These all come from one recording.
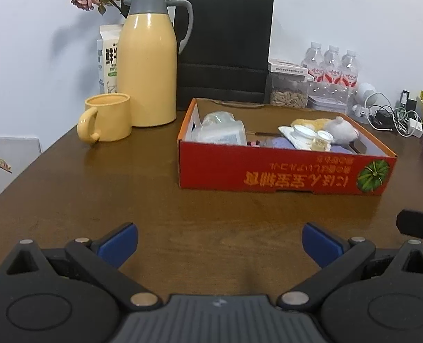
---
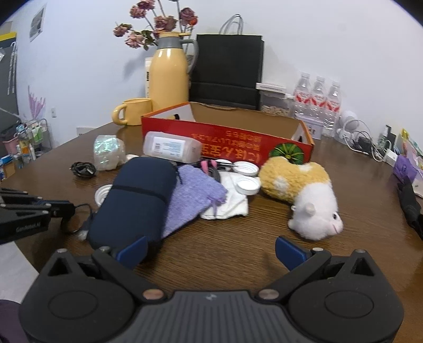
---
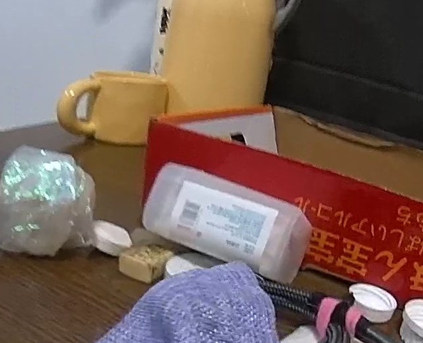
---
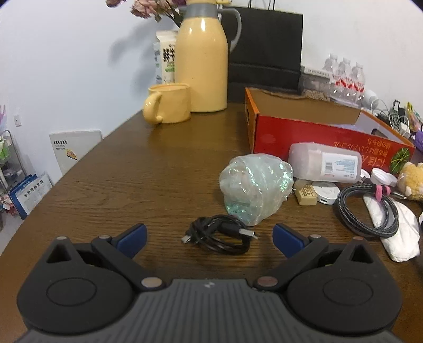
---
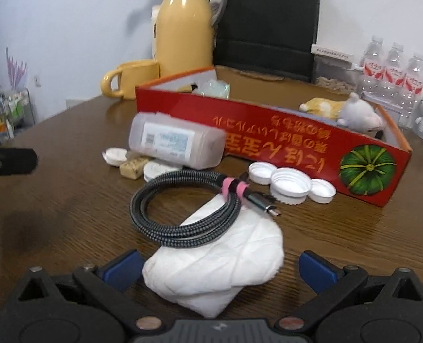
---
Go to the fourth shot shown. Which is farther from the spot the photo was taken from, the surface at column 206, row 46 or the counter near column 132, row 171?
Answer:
the surface at column 206, row 46
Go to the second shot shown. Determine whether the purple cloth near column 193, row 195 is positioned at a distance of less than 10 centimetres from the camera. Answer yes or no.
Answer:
no
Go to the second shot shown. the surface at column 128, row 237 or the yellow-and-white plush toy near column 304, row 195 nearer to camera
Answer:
the surface at column 128, row 237
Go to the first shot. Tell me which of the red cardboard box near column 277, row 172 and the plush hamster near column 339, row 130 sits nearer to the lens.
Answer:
the red cardboard box
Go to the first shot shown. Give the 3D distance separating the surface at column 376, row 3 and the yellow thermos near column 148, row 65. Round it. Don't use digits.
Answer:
seventy-six centimetres
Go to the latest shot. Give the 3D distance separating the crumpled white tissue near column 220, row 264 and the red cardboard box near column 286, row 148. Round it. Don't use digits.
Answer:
fifteen centimetres
